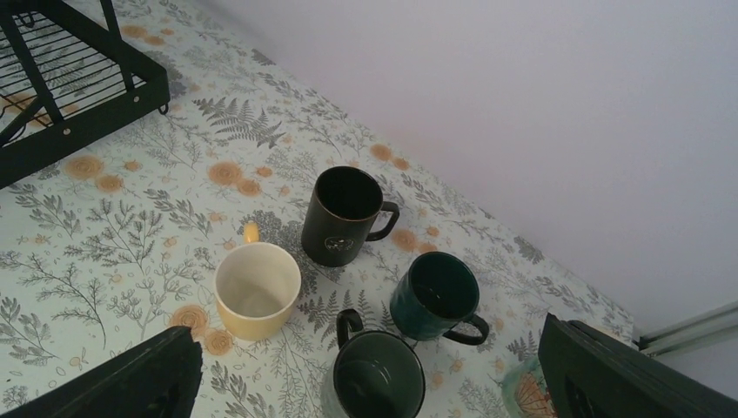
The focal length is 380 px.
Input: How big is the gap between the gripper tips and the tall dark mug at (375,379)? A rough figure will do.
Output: 36cm.
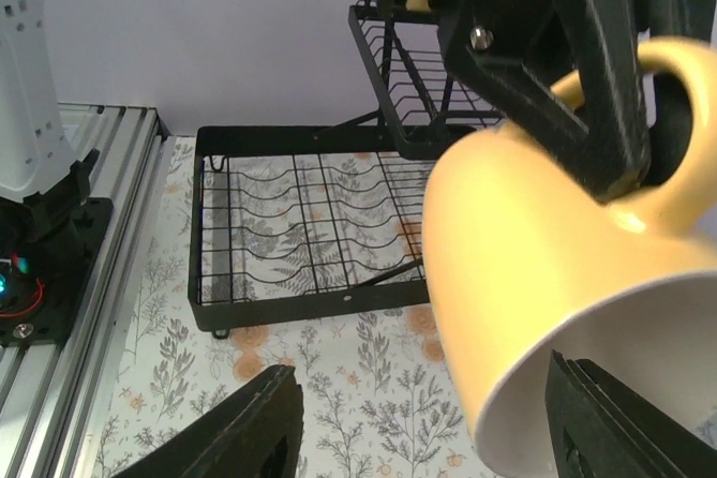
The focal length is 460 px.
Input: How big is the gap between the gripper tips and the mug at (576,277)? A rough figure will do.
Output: 4cm.
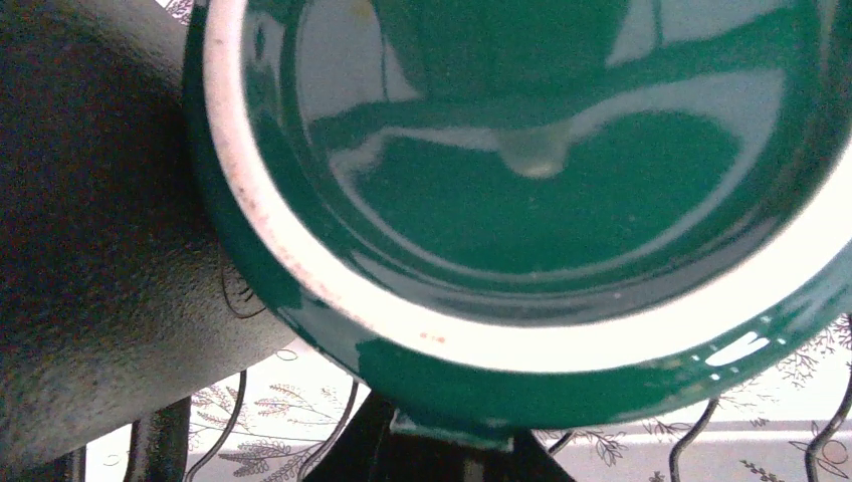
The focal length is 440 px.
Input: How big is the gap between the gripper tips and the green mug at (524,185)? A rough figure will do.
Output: 5cm.
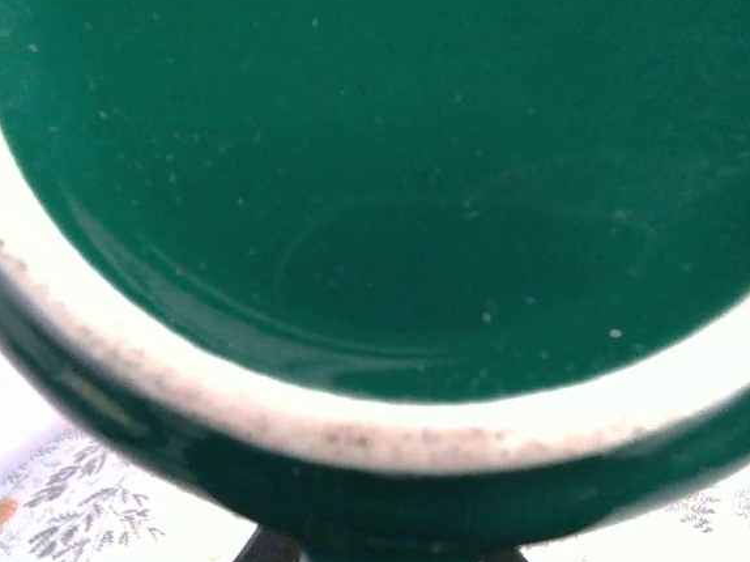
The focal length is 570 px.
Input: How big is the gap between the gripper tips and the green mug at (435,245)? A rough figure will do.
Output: 5cm.
